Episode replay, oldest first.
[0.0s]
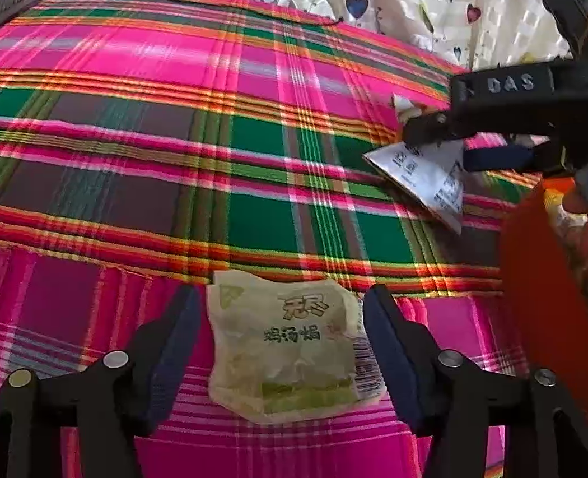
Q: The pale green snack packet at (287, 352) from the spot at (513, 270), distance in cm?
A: 17
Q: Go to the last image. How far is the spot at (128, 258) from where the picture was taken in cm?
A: 15
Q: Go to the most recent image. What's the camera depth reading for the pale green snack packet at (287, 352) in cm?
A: 14
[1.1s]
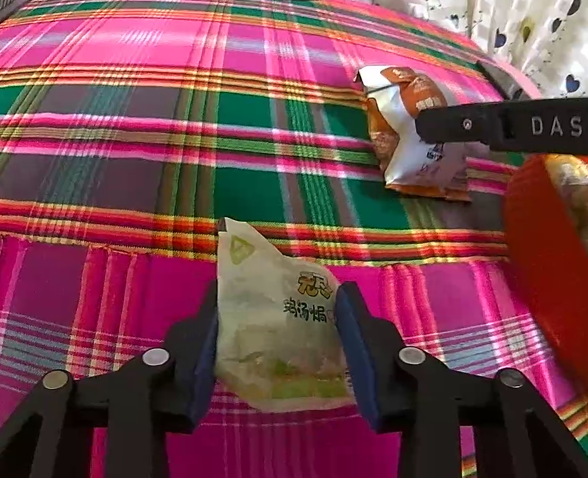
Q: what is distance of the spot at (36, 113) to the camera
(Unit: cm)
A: 18
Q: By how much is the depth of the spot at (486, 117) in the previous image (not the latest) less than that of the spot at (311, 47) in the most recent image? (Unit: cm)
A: 17
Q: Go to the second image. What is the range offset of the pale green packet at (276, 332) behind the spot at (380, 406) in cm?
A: 3
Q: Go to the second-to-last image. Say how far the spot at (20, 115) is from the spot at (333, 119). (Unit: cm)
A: 25
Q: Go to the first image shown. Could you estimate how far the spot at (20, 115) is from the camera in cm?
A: 17
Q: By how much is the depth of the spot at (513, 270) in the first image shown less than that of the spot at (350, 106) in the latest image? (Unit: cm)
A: 4
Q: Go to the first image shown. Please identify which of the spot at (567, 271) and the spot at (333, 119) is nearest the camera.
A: spot at (567, 271)
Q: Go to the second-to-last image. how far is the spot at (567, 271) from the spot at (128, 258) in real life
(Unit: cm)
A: 24
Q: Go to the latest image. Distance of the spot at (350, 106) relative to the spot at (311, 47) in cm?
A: 10
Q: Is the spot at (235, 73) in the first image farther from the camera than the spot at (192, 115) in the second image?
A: Yes.
